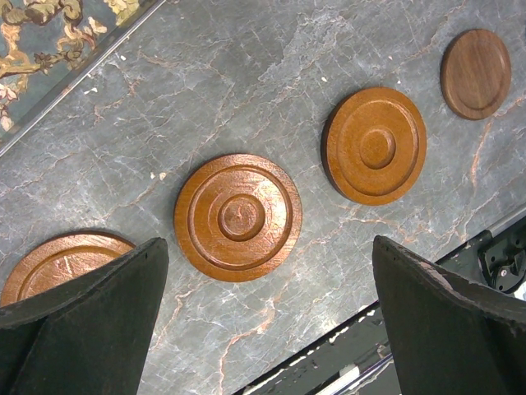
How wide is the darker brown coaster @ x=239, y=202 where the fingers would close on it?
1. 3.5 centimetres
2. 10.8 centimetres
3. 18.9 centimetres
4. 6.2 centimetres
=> 2
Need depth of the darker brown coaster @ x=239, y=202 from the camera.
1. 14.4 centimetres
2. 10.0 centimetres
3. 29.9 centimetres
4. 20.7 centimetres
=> 3
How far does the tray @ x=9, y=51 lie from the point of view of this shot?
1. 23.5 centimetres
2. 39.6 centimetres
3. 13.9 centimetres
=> 1
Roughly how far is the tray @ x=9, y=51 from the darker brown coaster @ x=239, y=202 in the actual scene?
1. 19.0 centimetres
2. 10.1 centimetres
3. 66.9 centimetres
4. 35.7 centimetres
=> 1
